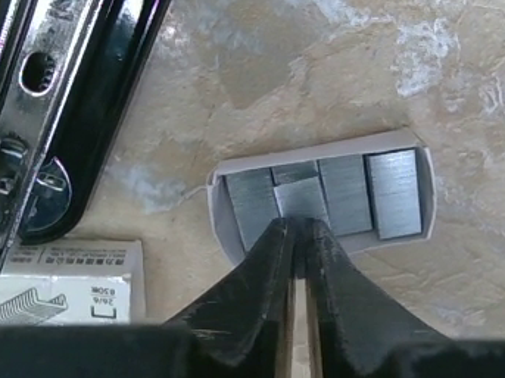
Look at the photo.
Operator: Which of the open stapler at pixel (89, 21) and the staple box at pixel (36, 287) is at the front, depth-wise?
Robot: Going with the open stapler.
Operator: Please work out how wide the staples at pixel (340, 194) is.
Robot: Probably around 1.1 cm.
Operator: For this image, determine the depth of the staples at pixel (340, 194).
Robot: Its depth is about 16.1 cm.
